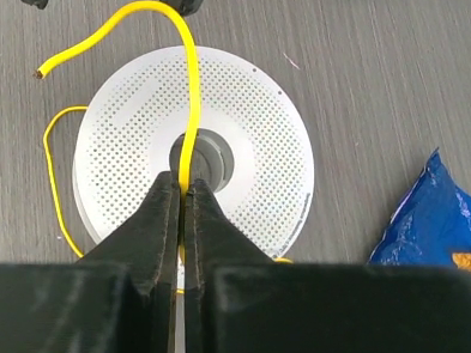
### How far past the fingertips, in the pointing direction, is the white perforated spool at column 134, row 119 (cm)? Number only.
16.2

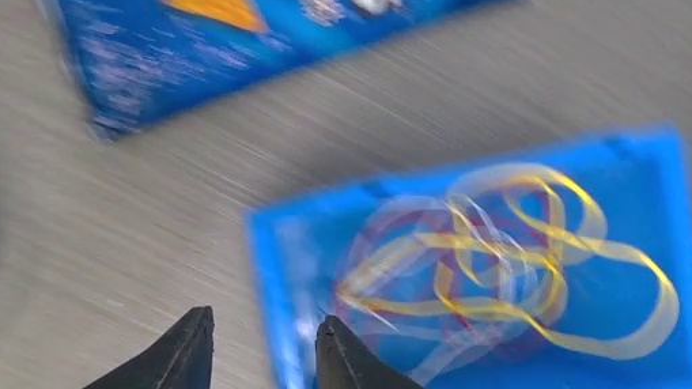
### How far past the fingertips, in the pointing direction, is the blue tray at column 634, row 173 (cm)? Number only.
15.6

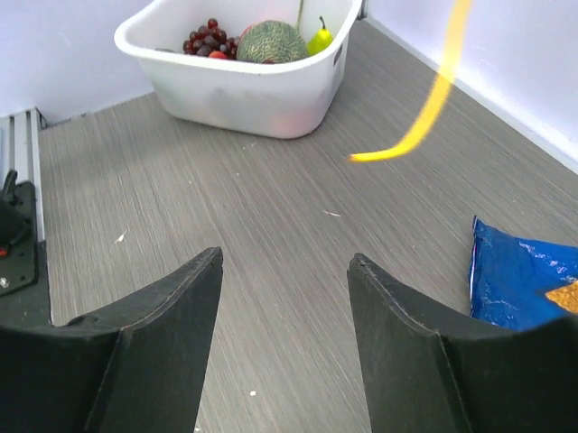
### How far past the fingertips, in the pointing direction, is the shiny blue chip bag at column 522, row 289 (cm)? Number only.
9.7

